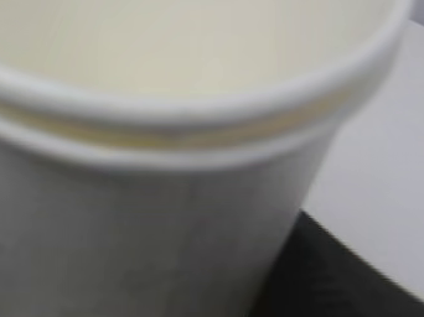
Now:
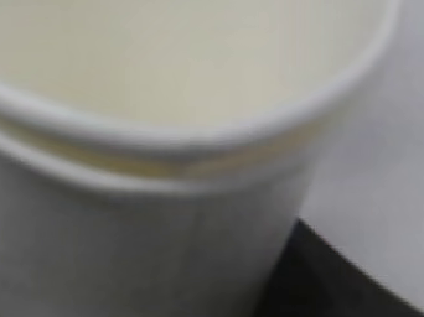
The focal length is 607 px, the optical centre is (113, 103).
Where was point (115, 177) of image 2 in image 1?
moved
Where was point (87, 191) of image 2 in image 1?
moved
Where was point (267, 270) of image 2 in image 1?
on the gripper
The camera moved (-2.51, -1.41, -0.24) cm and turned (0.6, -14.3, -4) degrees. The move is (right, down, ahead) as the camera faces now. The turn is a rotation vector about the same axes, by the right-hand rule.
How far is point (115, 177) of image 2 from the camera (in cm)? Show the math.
Same point in image 1: it moved, so can't triangulate
Estimated depth ≈ 6.3 cm
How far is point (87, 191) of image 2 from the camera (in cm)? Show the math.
Same point in image 1: it moved, so can't triangulate
Estimated depth ≈ 6.3 cm
